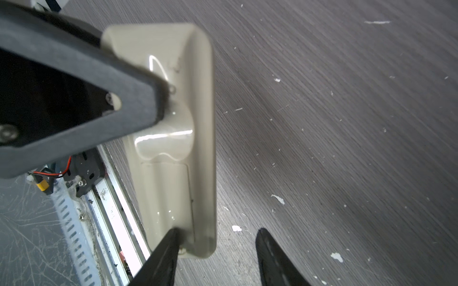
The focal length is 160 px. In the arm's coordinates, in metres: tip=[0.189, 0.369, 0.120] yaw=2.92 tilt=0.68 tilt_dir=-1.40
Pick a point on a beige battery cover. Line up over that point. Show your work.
Beige battery cover: at (170, 150)
Where the gripper would land: (217, 236)
Error right in the picture ≈ -0.010 m
Error up in the picture ≈ 0.045 m
Picture right, in the arm's axes = (cos(yaw), sin(yaw)) = (cos(2.92), sin(2.92)) = (-0.976, 0.220)
Picture up, in the arm's axes = (-sin(yaw), cos(yaw)) = (-0.220, -0.976)
Move = error right · picture right + error up · picture up = -0.010 · (-0.976, 0.220) + 0.045 · (-0.220, -0.976) = (0.000, -0.046) m
Target = tip + move = (0.189, 0.369) + (0.000, -0.046) = (0.189, 0.323) m
Length of the move = √(0.000² + (-0.046)²) = 0.046 m
Lined up already (within 0.02 m)? 0.046 ≥ 0.02, so no
